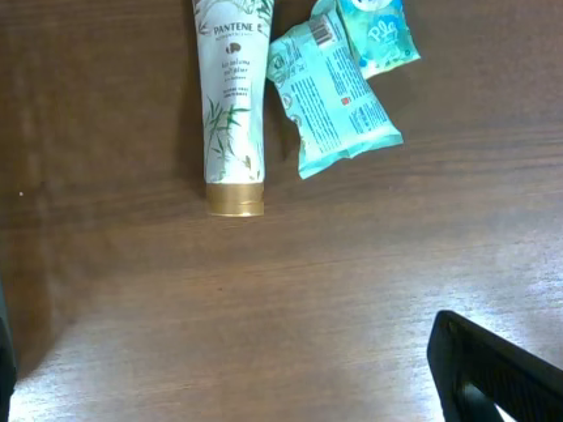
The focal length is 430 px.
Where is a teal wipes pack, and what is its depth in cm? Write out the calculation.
Pixel: (333, 109)
Opposite edges: (303, 23), (351, 157)
Size in the image = sqrt((351 - 303)^2 + (157 - 23)^2) = 142 px
Real size ≈ 11.1 cm
Depth = focal length * real size / size in the image = 430 * 11.1 / 142 = 33.6 cm
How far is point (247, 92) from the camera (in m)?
0.320
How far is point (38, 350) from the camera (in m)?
0.399
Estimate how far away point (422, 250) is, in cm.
38.7
